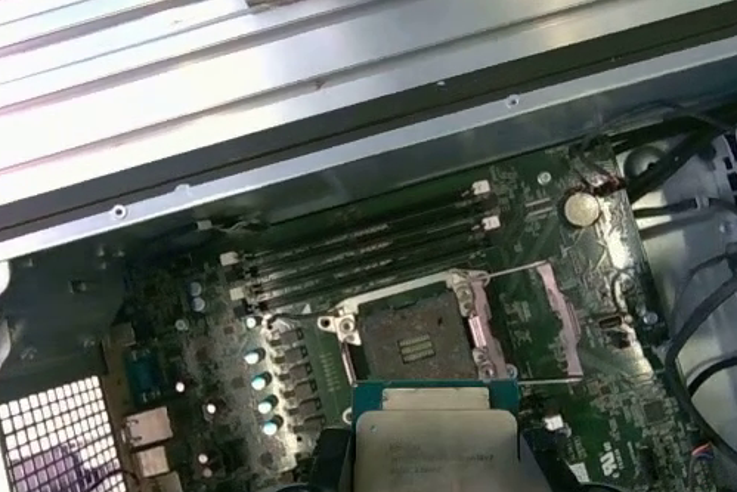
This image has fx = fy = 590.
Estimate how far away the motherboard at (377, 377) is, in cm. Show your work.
Physical span ≈ 30.4 cm
Edges: (122, 430), (662, 319)
Apparent span = √((662 − 122)² + (430 − 319)²) = 551 px
Distance from the camera = focal length × physical span ÷ apparent span = 590 × 30.4 ÷ 551 = 32.6 cm
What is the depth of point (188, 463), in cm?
33.3
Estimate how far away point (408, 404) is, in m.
0.157
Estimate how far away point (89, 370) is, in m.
0.299
